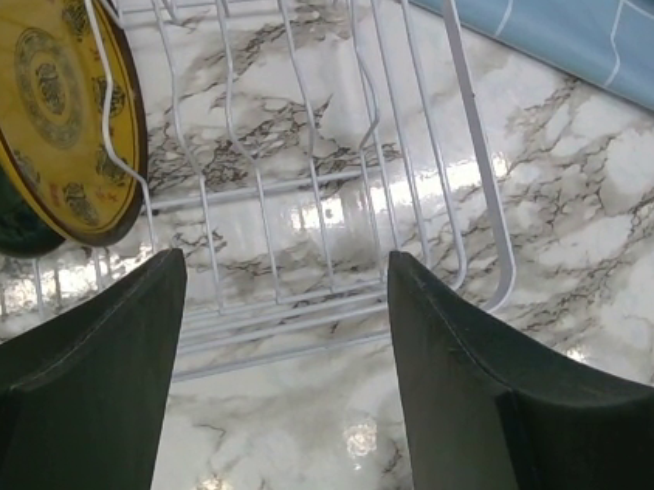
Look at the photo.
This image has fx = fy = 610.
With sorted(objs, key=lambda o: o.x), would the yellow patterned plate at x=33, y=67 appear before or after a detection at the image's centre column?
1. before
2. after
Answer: 1.
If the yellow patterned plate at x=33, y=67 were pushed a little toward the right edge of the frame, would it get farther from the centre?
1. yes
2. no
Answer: 2.
